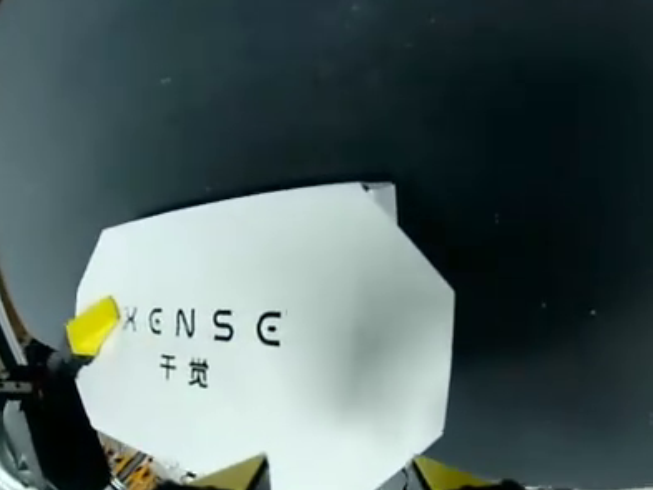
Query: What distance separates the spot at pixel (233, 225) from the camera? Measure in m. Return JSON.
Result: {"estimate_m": 0.173}
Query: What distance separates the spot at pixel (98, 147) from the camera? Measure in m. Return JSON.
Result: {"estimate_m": 0.248}
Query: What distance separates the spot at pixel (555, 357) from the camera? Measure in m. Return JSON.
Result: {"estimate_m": 0.156}
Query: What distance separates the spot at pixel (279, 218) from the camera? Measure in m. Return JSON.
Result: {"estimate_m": 0.162}
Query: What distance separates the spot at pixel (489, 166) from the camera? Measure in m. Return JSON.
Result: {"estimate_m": 0.150}
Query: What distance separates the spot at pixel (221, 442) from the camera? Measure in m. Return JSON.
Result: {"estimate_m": 0.161}
